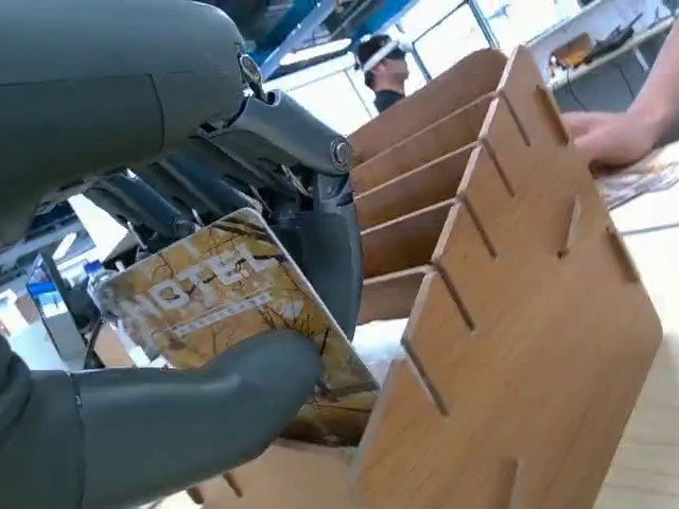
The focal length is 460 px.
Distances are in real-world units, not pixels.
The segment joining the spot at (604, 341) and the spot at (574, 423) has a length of 3.5 centimeters.
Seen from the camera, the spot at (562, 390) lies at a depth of 13.6 centimeters.
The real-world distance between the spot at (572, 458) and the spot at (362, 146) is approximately 16.5 centimeters.
